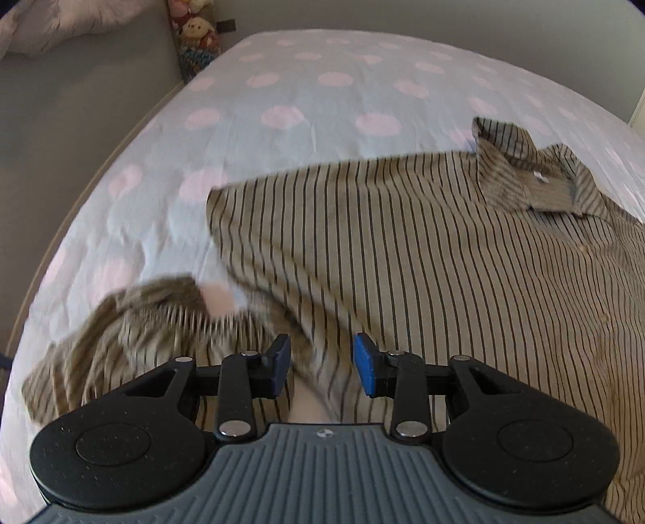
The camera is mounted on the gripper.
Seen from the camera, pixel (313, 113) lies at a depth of 0.417 metres.
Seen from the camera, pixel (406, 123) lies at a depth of 0.405 metres.
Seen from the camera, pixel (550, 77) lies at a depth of 1.114 metres.
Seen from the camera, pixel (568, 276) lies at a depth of 0.267 metres.
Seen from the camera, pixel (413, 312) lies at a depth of 0.247 metres.
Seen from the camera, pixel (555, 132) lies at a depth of 0.459 metres.
